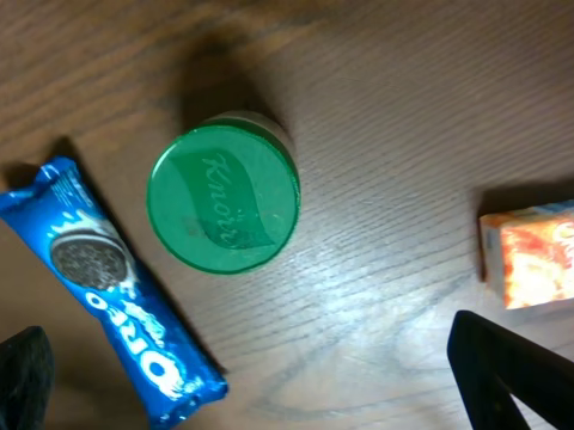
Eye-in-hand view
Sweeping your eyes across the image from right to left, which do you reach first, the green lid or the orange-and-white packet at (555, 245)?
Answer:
the orange-and-white packet
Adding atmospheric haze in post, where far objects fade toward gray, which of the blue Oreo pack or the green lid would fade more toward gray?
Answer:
the blue Oreo pack
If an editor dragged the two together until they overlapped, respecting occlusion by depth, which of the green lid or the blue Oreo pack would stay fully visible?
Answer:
the green lid
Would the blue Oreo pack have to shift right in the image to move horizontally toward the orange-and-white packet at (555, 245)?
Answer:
yes
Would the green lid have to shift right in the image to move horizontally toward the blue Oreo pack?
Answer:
no
